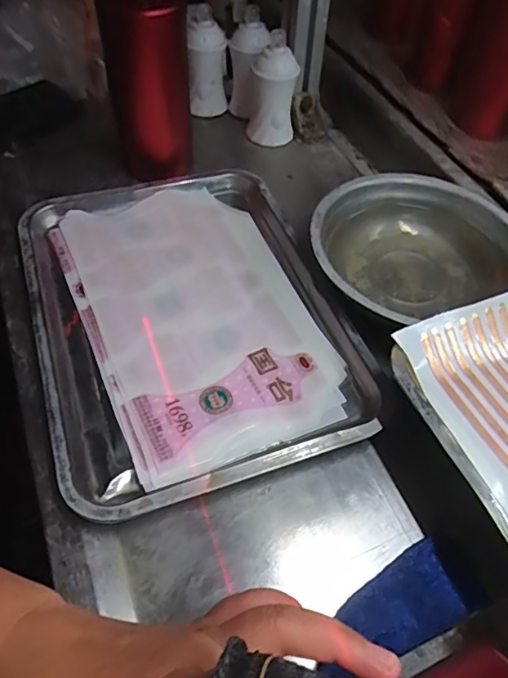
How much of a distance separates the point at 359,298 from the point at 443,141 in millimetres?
314

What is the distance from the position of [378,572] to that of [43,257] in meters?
0.40

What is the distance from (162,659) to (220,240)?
0.39 meters

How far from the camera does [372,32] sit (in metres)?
0.83

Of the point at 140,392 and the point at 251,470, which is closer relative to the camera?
the point at 251,470

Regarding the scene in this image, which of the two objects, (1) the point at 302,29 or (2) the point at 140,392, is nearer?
(2) the point at 140,392

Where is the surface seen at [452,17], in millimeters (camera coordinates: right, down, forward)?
(251, -405, 653)

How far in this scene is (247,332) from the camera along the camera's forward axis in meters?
0.46

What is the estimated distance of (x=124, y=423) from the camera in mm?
395

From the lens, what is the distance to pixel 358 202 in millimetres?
525

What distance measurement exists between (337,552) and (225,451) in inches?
4.11

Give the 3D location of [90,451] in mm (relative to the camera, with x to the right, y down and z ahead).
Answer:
(-122, 84, 383)

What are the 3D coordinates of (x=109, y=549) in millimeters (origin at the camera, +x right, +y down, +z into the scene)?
(-95, 138, 338)

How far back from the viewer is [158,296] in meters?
0.48

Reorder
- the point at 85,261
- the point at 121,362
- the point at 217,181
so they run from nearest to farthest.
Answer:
the point at 121,362 → the point at 85,261 → the point at 217,181

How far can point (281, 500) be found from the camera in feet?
1.22

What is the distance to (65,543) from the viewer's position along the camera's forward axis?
337 mm

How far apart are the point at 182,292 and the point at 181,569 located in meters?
0.24

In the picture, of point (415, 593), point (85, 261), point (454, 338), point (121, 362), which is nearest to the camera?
point (415, 593)

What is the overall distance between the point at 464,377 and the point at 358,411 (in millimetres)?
84

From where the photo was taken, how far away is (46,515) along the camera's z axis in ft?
1.16

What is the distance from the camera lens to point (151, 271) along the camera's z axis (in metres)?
0.50

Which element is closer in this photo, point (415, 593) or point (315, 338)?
point (415, 593)
